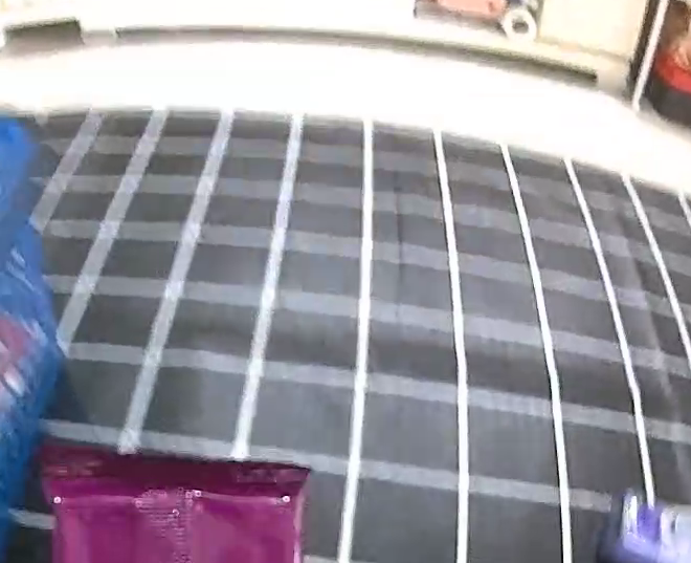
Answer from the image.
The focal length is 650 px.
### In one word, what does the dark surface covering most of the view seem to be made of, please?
Fabric

### How far does the camera sit from the black gridded mat @ <491, 386> in mm? Answer in JSON.
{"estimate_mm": 318}

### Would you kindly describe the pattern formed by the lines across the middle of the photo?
A light grid or check

### From where this photo was taken, how far away is the spot @ <674, 545> in mm? Answer in JSON.
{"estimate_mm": 245}

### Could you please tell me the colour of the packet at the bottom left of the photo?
Magenta or purple-pink

